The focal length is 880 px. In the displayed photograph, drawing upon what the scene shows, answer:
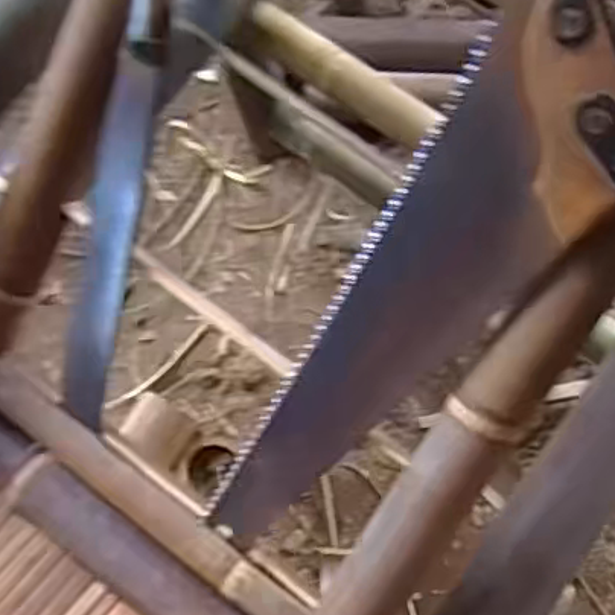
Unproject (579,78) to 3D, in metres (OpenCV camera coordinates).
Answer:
(0.142, -0.119, 0.459)

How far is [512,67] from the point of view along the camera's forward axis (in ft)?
1.574

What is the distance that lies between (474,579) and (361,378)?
0.188 m

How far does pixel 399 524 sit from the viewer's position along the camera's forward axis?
563 mm

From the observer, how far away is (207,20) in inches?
33.33

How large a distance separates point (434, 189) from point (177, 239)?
24.87 inches

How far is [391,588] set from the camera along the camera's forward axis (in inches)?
22.65

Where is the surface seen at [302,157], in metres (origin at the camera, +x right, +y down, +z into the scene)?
(-0.005, -0.177, 1.069)

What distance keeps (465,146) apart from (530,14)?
0.077 metres

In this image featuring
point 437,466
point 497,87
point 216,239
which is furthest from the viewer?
point 216,239

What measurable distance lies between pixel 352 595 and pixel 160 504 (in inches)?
6.50

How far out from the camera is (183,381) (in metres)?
1.059

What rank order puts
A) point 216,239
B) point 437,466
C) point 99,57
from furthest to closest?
point 216,239 > point 99,57 > point 437,466

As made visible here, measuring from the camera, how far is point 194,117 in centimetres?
115.9

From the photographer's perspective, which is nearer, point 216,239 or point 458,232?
point 458,232

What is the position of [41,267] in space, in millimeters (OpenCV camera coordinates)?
(-199, -29, 688)

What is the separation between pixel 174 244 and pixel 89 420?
45.6 centimetres

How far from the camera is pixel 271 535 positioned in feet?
3.284

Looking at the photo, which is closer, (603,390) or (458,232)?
(458,232)

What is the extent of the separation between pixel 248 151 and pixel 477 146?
65.9 centimetres

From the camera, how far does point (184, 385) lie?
105.7 cm

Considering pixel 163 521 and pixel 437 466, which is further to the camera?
pixel 163 521

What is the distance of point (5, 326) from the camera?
0.695 m
